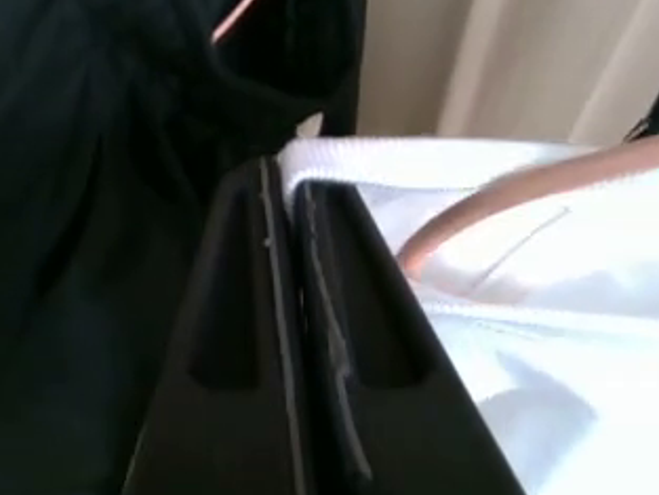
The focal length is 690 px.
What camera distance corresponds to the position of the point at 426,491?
0.075 metres

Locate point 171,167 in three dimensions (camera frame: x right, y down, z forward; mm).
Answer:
(-72, -36, 300)

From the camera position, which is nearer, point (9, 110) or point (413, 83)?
point (9, 110)

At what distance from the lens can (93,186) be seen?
0.262 m

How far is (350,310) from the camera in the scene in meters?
0.096

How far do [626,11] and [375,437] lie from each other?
0.832 metres

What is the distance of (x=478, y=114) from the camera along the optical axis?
86.1 centimetres

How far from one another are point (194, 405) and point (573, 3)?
0.787m

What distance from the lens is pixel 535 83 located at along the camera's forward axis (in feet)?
2.782

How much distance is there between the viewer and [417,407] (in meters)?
0.083

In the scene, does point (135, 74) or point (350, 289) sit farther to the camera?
point (135, 74)

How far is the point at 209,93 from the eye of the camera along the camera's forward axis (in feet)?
0.933

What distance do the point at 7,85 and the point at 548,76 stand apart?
74.5cm

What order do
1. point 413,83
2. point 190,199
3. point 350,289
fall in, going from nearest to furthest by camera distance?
1. point 350,289
2. point 190,199
3. point 413,83

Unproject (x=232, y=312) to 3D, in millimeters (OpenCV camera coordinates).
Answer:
(-14, 9, 96)

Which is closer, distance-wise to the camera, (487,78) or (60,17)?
(60,17)

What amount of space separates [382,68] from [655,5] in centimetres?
31.7

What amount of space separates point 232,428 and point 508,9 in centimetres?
74.4

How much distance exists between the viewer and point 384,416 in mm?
82

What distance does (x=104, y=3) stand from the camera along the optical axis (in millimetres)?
232

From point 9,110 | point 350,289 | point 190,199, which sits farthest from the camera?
point 190,199

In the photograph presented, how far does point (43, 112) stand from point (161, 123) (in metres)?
0.063

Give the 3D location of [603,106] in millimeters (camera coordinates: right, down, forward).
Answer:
(345, -183, 921)
